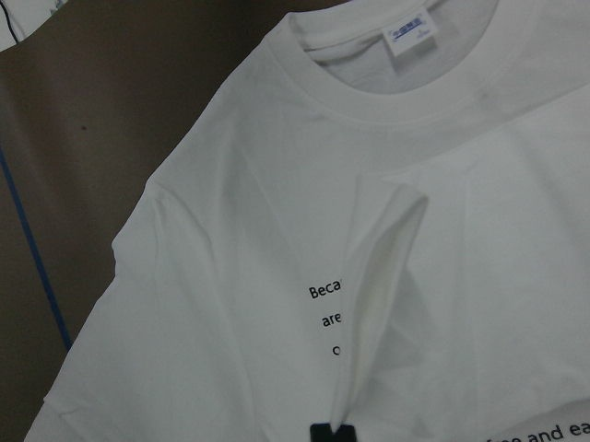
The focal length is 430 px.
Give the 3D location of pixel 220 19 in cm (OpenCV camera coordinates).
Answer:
(-6.0, -16.1, 34.2)

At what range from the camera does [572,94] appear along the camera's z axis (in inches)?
9.95

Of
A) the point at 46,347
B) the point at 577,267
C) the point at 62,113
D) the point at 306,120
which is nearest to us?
the point at 577,267

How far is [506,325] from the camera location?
273mm

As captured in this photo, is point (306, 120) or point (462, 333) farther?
point (306, 120)

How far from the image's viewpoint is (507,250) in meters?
0.271

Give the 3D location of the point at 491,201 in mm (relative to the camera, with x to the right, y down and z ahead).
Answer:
(125, -12, 273)

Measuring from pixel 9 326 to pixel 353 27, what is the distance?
46.3 centimetres

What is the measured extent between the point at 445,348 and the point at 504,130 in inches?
5.82

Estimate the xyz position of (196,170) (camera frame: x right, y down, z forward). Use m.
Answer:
(-0.084, -0.041, 0.359)

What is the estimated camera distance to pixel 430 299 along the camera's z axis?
0.290 m

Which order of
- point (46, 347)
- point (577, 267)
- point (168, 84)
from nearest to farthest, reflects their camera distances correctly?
point (577, 267) < point (168, 84) < point (46, 347)

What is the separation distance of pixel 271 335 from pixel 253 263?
0.059m

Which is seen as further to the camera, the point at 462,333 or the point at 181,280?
the point at 181,280

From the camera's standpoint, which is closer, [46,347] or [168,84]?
[168,84]

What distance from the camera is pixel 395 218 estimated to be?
0.230 meters

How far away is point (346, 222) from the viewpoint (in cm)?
31.2

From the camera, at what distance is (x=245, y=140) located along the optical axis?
0.340m

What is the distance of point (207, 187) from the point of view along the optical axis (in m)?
0.356

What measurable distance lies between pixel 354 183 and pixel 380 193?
0.046 metres

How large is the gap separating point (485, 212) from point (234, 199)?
0.187 meters

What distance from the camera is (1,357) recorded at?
0.471m

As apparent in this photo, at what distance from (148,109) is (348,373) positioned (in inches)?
11.60
